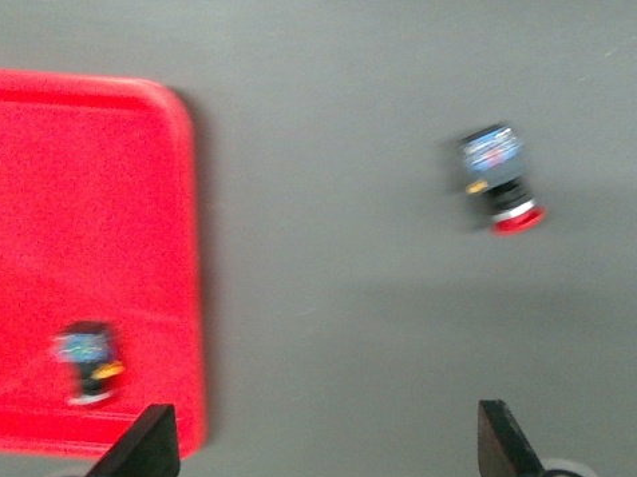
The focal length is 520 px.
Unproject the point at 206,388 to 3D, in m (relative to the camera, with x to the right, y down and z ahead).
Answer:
(-0.099, 0.134, 0.473)

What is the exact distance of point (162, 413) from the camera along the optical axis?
145 mm

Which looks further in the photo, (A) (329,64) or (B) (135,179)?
(B) (135,179)

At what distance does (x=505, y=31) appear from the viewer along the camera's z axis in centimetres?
35.7

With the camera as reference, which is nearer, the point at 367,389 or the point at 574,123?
the point at 574,123

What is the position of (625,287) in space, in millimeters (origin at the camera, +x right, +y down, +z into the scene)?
(250, 40, 400)

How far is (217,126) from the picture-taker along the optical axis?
0.401 meters

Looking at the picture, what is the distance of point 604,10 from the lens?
34.5 cm

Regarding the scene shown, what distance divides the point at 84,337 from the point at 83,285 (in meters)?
0.044

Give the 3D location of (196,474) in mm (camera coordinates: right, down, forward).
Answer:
(-116, 227, 504)

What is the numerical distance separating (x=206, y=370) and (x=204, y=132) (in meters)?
0.208

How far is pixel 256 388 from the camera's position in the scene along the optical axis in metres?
0.467

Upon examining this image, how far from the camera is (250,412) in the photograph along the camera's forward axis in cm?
47.5

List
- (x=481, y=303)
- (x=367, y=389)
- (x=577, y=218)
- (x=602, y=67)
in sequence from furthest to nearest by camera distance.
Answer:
1. (x=367, y=389)
2. (x=481, y=303)
3. (x=577, y=218)
4. (x=602, y=67)

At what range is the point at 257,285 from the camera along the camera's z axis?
437 millimetres

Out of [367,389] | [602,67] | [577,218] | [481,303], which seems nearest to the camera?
[602,67]

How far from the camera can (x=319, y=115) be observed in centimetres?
39.0

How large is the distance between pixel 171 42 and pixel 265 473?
1.267ft

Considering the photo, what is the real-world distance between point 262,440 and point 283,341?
106 millimetres

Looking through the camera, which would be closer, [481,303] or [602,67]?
[602,67]

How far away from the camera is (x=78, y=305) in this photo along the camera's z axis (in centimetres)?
46.2

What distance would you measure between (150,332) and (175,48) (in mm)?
235

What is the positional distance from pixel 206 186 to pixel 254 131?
59 millimetres
